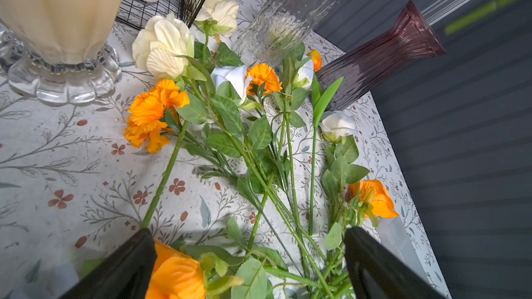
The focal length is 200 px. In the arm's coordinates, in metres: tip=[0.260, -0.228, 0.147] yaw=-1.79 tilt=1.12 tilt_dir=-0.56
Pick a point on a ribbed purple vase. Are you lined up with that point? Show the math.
Ribbed purple vase: pixel (379, 61)
Going straight down, the gripper lands at: (169, 245)
Gap right in the picture ≈ 0.271 m
Gap up in the picture ≈ 0.264 m
Picture right, in the arm's axes = (cos(yaw), sin(yaw)) = (cos(-1.79), sin(-1.79)) = (-0.217, -0.976)
Picture up, in the arm's axes = (-sin(yaw), cos(yaw)) = (0.976, -0.217)
Move = gap right × picture right + gap up × picture up = 0.271 × (-0.217, -0.976) + 0.264 × (0.976, -0.217) = (0.199, -0.322) m
Goal = tip + move = (0.260, -0.228) + (0.199, -0.322) = (0.459, -0.550) m
Length of the move = √(0.199² + (-0.322)²) = 0.379 m
Lined up (within 0.02 m)? 0.379 ≥ 0.02, so no
